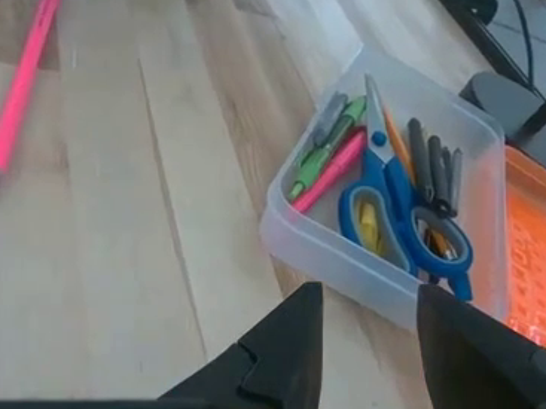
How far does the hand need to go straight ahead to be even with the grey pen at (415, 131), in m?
0.264 m

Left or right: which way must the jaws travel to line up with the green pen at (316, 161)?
left

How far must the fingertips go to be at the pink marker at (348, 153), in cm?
20.2 cm

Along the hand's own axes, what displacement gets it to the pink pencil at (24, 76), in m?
0.159 m left, 0.039 m up, 0.148 m forward

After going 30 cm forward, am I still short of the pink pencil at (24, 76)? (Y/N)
N

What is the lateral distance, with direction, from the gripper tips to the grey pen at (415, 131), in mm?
55 mm right

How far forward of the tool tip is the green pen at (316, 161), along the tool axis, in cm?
17.8 cm

